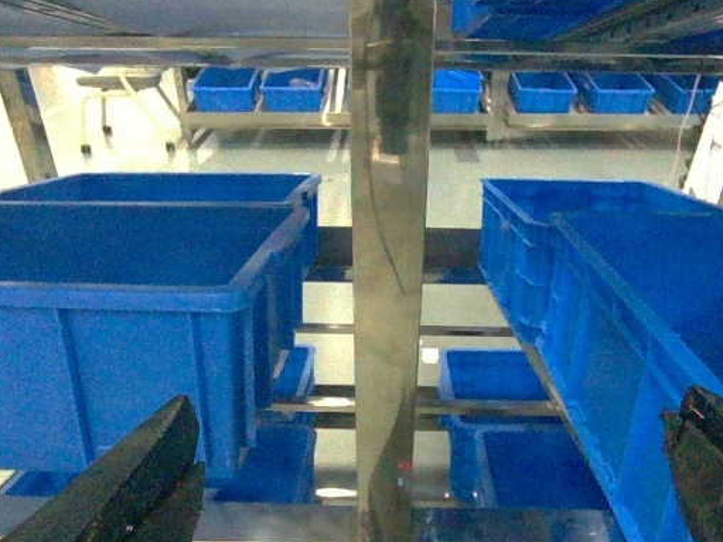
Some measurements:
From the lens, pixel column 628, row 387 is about 41.1 centimetres away.
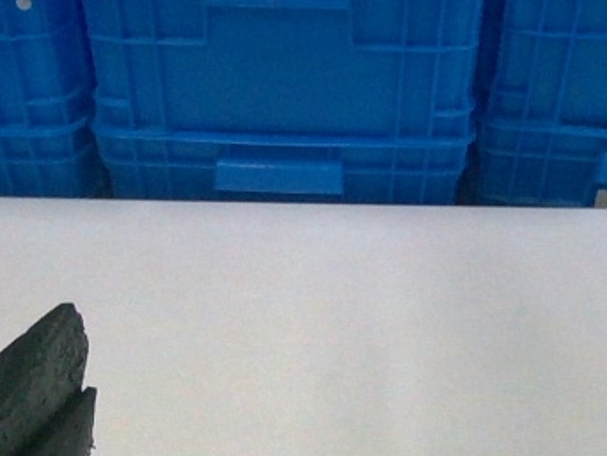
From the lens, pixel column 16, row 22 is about 52.8 centimetres away.
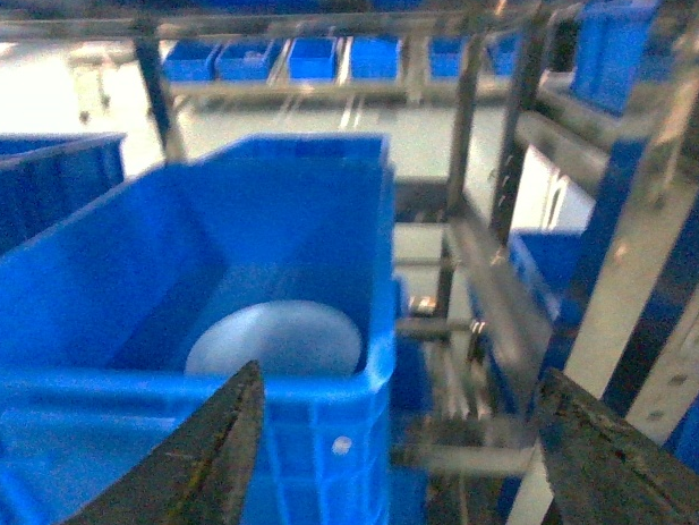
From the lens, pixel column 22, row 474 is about 28.1 centimetres away.
